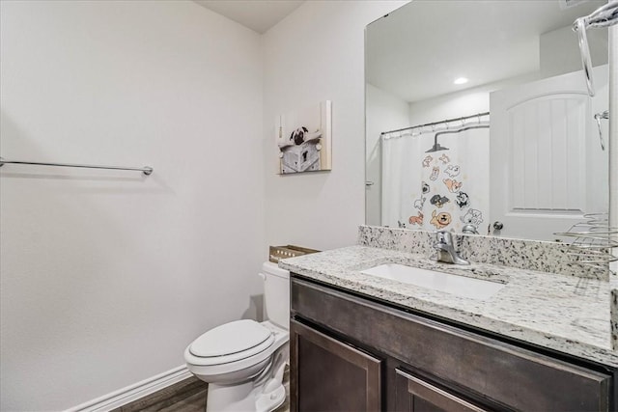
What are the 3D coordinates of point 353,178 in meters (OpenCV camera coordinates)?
(0.25, -0.16, 1.65)

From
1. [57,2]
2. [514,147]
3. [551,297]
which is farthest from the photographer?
[57,2]

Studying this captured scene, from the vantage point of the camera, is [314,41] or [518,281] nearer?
[518,281]

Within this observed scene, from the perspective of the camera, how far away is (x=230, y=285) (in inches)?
83.6

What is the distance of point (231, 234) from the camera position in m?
2.13

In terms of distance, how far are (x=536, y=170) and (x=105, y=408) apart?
2336 mm

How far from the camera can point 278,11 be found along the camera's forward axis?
1980 millimetres

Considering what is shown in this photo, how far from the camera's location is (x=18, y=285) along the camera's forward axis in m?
1.36

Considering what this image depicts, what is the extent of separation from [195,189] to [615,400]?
1984mm

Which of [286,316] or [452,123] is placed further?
[286,316]

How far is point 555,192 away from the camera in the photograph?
104 centimetres

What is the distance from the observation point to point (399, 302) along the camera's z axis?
828mm

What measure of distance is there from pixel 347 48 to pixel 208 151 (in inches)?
43.5

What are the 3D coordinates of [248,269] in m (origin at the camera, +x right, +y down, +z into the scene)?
(-0.46, 0.49, 2.24)

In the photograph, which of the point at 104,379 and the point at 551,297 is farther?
the point at 104,379

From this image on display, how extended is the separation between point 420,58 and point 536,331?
1.26 meters

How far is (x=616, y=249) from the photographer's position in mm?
887

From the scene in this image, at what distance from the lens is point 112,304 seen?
161 centimetres

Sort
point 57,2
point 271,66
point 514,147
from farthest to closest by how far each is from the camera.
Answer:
point 271,66
point 57,2
point 514,147

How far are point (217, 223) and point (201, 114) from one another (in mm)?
749

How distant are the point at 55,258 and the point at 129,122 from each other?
0.81m

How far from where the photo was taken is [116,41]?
1.62 metres

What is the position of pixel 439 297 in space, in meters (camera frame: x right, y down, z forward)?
(0.35, 0.25, 0.78)
